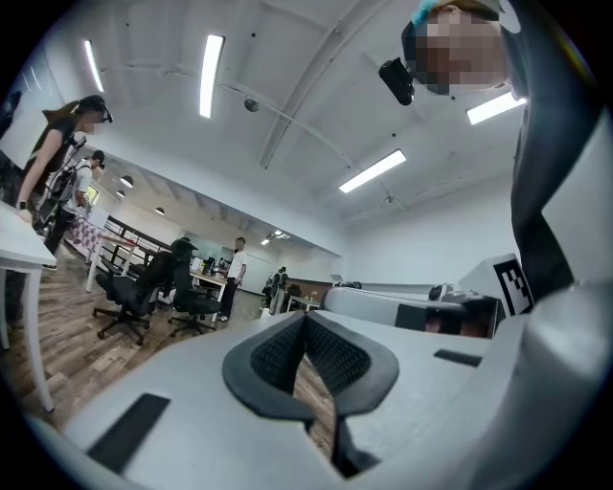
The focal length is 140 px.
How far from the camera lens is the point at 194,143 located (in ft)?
7.793

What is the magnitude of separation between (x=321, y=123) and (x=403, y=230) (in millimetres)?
2621

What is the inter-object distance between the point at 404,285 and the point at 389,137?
8.717 ft

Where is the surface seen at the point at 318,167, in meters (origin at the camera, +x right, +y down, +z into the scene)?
(0.300, -1.594, 2.901)

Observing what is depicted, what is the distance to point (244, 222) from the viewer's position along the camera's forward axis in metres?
5.716

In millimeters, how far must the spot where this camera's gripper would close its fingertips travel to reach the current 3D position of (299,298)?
4514

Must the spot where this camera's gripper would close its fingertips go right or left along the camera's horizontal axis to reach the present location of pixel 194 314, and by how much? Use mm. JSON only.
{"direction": "left", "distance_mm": 1384}

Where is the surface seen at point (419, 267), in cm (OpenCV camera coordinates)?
(211.4, 47.9, 223.3)

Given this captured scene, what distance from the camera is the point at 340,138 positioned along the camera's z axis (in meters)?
2.139

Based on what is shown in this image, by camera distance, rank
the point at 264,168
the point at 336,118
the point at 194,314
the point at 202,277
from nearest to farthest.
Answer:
1. the point at 194,314
2. the point at 336,118
3. the point at 202,277
4. the point at 264,168

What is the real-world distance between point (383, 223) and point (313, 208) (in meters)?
1.788

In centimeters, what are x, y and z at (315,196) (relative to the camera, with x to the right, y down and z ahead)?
(29.5, -120.5, 374.2)

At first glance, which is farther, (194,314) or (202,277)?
(202,277)

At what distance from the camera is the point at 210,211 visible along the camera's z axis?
5606 millimetres

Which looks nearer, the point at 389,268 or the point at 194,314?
the point at 194,314

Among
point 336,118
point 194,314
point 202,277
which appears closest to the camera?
point 194,314

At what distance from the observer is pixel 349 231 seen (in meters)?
4.124

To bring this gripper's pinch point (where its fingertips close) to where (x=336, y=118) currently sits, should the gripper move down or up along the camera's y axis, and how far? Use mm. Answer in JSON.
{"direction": "up", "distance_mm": 2001}

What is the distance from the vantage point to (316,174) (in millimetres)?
3107

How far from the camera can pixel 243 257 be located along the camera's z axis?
289.1 centimetres

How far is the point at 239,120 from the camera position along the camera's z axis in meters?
2.209

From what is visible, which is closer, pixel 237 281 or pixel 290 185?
pixel 237 281

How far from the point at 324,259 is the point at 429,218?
3.096 metres

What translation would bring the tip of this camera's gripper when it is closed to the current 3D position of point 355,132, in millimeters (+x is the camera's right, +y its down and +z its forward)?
(831, -1845, 1845)

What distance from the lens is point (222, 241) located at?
19.134ft

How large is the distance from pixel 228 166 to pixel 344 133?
243.9cm

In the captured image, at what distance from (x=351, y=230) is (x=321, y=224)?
3.252 ft
